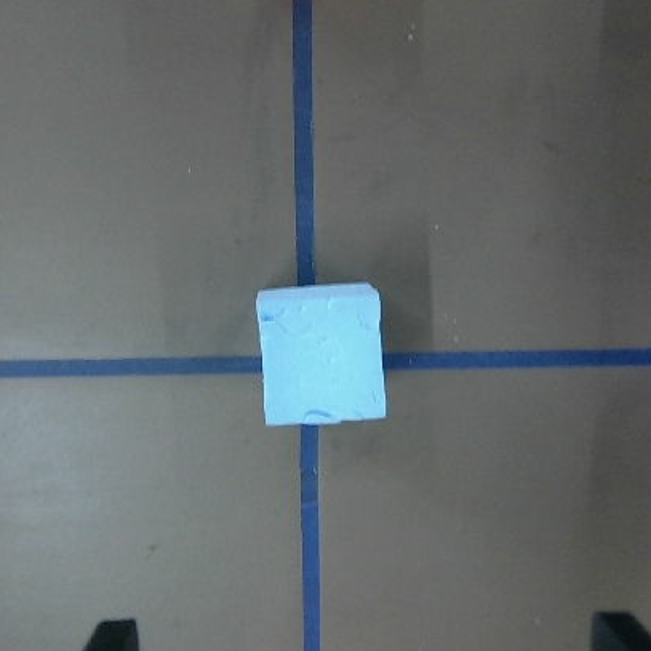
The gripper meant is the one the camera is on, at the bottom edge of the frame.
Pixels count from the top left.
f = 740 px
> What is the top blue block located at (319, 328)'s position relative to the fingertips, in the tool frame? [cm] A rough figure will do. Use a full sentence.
Measured from the fingertips in the gripper frame, the top blue block located at (319, 328) lies 1 centimetre to the left, 5 centimetres up and 20 centimetres forward.
